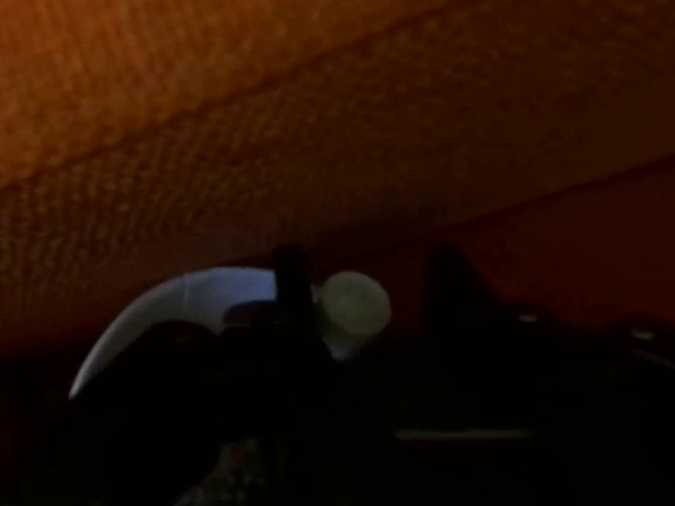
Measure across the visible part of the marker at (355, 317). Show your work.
True size ≈ 1.8 cm
Opposite edges: (334, 274), (367, 341)
Size in the image = √((367 − 334)² + (341 − 274)²) = 75 px
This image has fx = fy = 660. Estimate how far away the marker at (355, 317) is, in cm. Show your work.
Distance from the camera = focal length × true size ÷ size in the image = 660 × 1.8 ÷ 75 = 15.8 cm
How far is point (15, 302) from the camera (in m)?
0.148
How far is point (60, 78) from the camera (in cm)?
8.7
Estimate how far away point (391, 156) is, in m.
0.123
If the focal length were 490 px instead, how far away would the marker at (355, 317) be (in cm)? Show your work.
Distance from the camera = focal length × true size ÷ size in the image = 490 × 1.8 ÷ 75 = 11.8 cm
